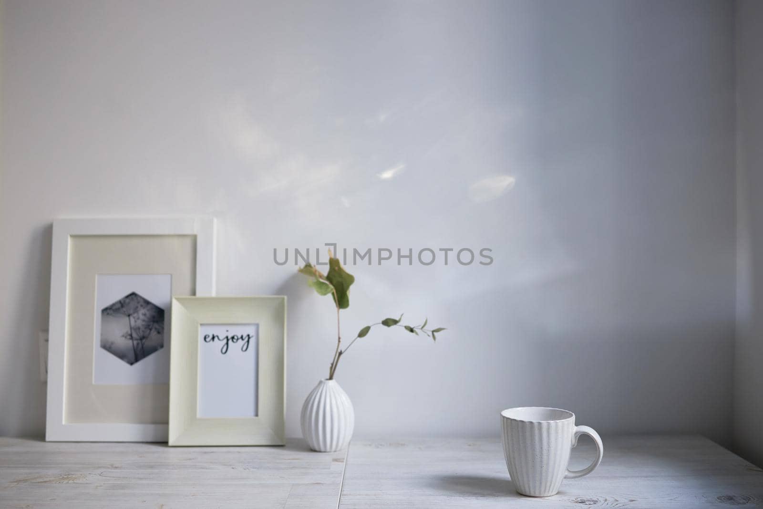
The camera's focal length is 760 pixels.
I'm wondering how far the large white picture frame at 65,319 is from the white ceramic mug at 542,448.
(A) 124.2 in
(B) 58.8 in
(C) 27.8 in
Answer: C
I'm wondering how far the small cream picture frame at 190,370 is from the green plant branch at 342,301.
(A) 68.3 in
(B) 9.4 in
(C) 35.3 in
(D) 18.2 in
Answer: B
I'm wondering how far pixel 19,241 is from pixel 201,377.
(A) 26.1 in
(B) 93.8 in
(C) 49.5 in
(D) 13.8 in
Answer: D
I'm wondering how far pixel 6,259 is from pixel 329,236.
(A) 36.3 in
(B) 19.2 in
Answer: B
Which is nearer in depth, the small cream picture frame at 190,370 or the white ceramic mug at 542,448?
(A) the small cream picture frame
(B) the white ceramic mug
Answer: B
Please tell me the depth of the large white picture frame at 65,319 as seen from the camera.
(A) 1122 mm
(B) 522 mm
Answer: A
